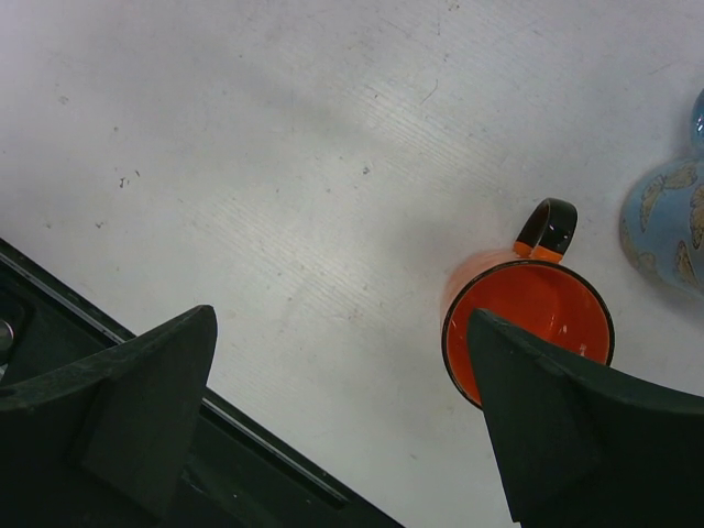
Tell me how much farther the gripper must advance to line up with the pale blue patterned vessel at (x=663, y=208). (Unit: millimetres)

91 millimetres

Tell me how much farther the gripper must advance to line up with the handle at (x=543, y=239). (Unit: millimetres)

75 millimetres

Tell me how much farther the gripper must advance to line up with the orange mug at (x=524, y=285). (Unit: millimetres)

99 millimetres

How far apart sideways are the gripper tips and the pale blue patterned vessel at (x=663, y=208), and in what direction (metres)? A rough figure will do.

Right: 0.17 metres

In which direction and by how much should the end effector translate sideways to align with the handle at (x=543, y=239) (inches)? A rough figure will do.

Right: 4 inches

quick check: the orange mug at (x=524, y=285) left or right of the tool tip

Right

